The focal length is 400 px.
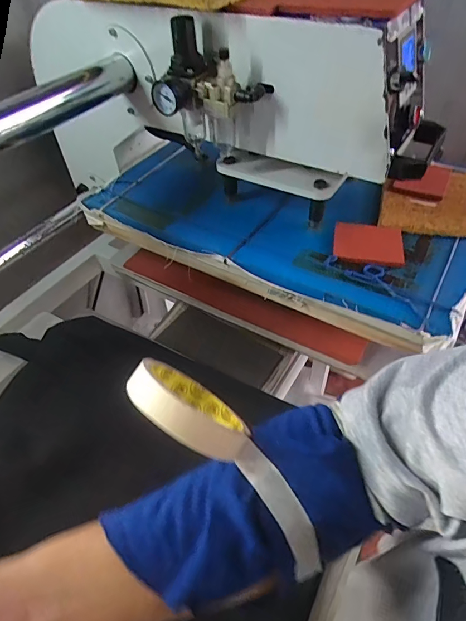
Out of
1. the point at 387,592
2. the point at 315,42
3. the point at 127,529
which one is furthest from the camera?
the point at 315,42

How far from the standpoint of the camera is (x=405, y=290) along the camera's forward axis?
0.50 metres

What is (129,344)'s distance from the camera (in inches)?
22.53

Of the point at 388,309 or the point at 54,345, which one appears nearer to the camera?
the point at 388,309

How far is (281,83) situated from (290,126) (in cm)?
5.0

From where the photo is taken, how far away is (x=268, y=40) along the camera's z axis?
44.9cm

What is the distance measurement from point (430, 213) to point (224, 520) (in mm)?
536

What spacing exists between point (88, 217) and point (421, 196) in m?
0.55

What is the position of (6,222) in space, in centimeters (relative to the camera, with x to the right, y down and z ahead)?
(-54.0, -20.9, 94.2)

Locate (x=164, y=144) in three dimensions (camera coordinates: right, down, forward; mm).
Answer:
(-137, -331, 785)

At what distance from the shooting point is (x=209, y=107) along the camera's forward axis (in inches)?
19.77

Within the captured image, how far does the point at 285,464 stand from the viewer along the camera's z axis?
241mm

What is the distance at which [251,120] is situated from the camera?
53.3 centimetres

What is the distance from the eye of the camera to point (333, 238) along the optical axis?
0.60 meters

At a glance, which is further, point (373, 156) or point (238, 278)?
point (238, 278)

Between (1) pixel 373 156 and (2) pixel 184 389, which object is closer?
(2) pixel 184 389

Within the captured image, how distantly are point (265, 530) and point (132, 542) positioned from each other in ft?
0.26

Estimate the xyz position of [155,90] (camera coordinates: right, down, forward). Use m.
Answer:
(-0.096, -0.273, 0.490)

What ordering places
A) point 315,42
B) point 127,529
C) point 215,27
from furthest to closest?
point 215,27, point 315,42, point 127,529

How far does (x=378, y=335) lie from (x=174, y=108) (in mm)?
385

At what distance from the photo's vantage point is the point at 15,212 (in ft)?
3.10

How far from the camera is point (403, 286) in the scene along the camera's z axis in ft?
1.67

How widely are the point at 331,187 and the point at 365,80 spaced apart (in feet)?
0.49
